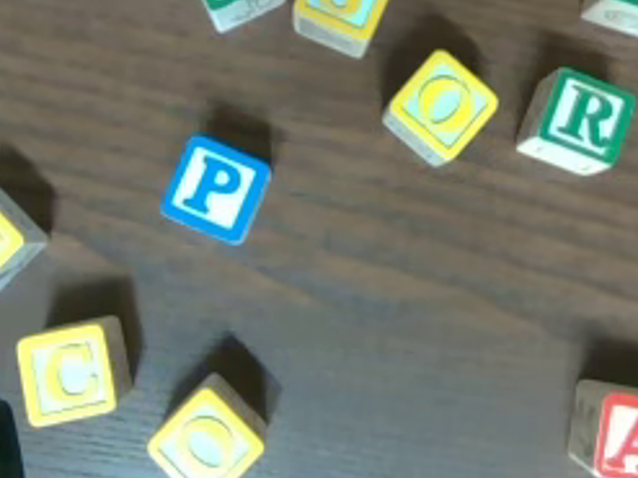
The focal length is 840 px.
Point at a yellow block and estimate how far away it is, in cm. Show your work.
Pixel: (207, 445)
Edges: (178, 411), (242, 475)
Apparent size = sqrt((242 - 178)^2 + (475 - 411)^2) = 91 px
Actual size ≈ 3.1 cm
Depth = focal length * actual size / apparent size = 840 * 3.1 / 91 = 28.6 cm
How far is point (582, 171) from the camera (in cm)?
32.0
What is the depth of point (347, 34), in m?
0.30
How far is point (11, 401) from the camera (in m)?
0.31
